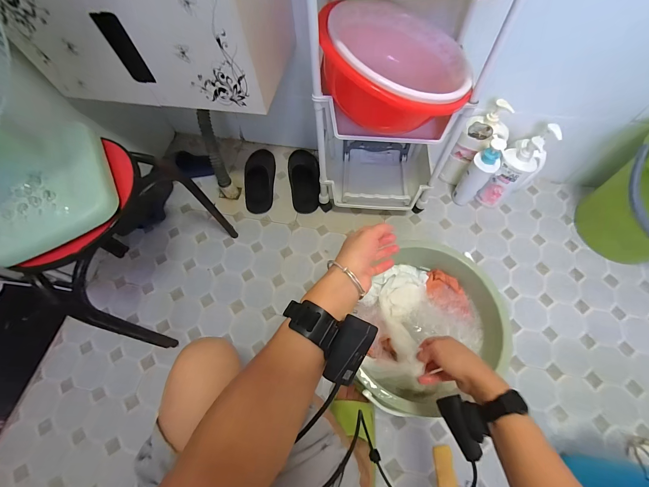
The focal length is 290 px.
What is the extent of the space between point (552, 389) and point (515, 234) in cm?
44.6

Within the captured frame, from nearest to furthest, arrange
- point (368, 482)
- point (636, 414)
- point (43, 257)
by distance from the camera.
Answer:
point (43, 257)
point (368, 482)
point (636, 414)

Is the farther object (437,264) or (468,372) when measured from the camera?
(437,264)

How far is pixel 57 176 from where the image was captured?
476 mm

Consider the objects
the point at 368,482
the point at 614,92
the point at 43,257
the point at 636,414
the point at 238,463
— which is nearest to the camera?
the point at 238,463

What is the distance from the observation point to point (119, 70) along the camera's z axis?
63.2 cm

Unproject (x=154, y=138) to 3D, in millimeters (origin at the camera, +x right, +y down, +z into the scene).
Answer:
(-644, -395, 1080)

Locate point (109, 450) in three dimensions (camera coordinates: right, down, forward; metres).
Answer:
(-0.523, 0.504, 0.695)

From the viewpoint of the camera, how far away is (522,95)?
3.300 feet

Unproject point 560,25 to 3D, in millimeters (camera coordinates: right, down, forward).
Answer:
(708, -653, 857)

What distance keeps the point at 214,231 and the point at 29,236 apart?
1.649 ft

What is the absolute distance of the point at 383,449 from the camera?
2.262 ft

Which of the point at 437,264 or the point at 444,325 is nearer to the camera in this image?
the point at 444,325

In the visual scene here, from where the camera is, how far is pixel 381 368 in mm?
545

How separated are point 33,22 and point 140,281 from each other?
650 millimetres

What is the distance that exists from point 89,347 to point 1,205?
510 mm

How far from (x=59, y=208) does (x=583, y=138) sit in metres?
1.448

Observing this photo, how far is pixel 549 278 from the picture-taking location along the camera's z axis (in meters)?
0.853

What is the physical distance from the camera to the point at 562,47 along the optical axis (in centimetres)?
88.6

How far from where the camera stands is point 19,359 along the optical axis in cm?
78.5

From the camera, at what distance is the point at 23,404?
0.749 meters

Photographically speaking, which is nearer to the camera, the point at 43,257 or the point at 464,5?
the point at 43,257

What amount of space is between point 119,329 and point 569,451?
3.539 feet
